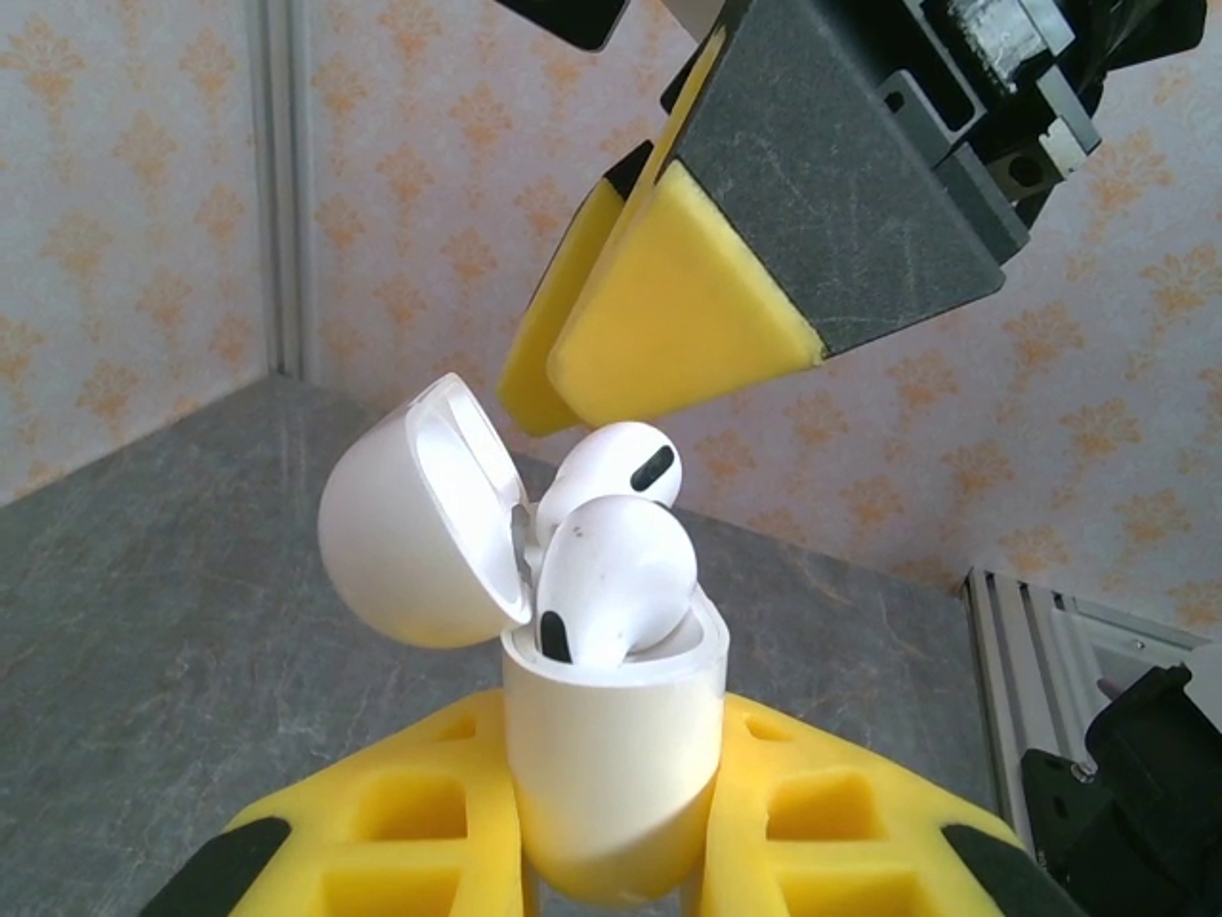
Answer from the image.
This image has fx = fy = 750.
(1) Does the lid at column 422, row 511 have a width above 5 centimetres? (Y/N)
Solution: N.
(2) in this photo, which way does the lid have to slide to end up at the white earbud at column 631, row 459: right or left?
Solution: Right.
